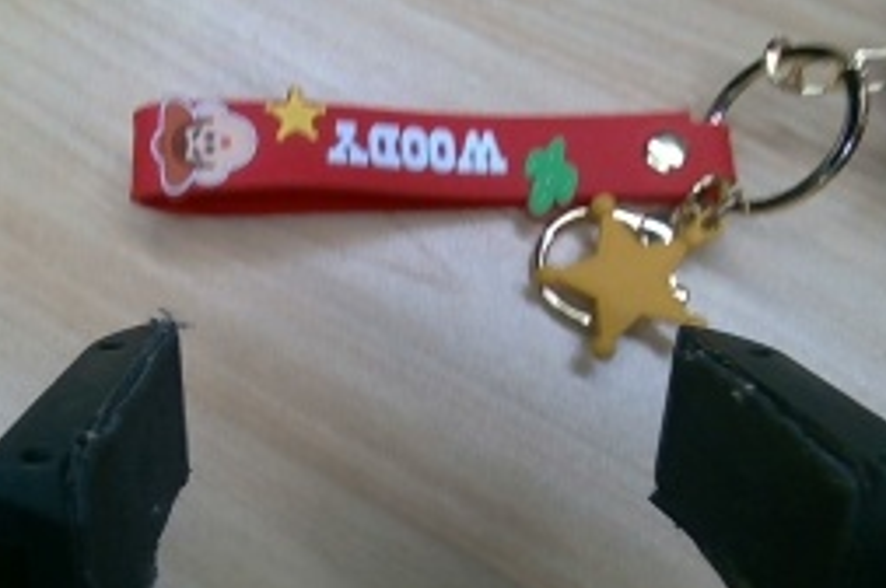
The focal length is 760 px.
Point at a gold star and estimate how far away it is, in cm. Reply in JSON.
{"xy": [621, 278], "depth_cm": 13.4}
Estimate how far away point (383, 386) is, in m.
0.132
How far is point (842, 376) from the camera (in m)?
0.134
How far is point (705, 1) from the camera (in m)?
0.153
